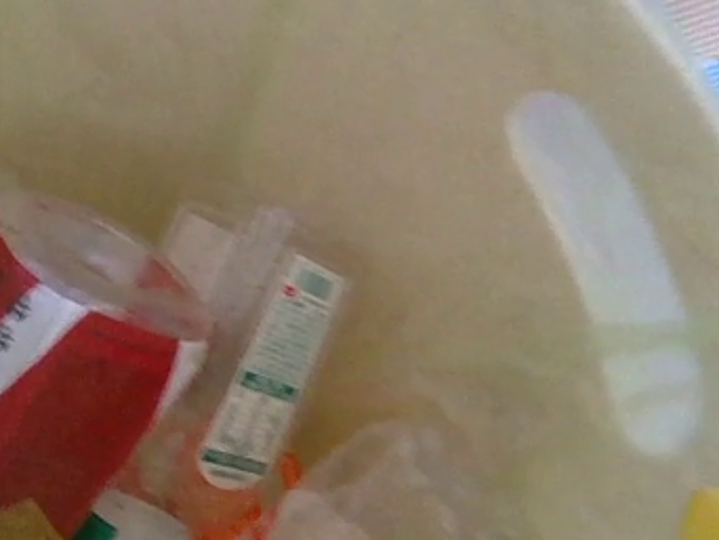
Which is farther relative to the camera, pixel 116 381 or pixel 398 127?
pixel 398 127

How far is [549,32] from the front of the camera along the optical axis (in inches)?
7.41

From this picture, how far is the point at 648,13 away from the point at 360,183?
103mm

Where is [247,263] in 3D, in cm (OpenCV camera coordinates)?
(-3.6, -0.2, 26.2)

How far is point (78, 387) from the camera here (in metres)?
0.200

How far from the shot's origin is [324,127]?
25.1cm

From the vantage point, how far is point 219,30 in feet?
0.778

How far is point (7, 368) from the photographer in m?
0.194

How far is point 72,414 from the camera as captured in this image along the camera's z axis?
203mm

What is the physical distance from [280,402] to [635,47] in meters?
0.150

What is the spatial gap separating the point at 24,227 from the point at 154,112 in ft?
0.246

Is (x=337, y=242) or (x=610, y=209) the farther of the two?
(x=337, y=242)

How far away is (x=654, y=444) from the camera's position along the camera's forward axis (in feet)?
0.605

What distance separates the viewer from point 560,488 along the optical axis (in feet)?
0.695

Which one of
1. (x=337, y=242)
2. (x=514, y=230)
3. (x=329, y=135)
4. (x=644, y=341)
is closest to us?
(x=644, y=341)

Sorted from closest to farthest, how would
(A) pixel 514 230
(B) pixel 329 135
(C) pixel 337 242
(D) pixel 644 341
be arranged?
(D) pixel 644 341 < (A) pixel 514 230 < (B) pixel 329 135 < (C) pixel 337 242

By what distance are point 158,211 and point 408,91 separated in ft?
0.391

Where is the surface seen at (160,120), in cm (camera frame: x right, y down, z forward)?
(-6.8, -5.1, 27.3)

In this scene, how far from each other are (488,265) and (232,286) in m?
0.081

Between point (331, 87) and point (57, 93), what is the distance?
0.093 meters

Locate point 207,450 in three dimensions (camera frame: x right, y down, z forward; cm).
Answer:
(-4.7, 5.5, 25.1)

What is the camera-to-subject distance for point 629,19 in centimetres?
17.6

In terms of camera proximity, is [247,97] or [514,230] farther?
[247,97]
